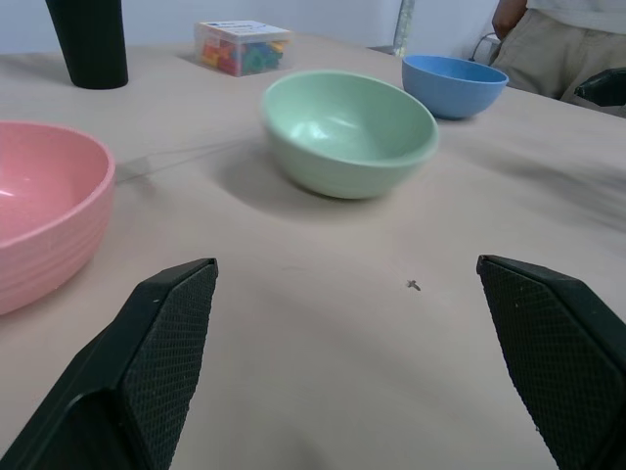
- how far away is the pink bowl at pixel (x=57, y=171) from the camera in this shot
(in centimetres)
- About 23.1 cm
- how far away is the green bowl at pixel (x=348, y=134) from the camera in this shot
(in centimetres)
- About 35.5 cm
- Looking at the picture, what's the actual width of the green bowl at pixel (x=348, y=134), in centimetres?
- About 12.3 cm
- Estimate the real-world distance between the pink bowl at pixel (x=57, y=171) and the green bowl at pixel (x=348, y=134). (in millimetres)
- About 232 mm
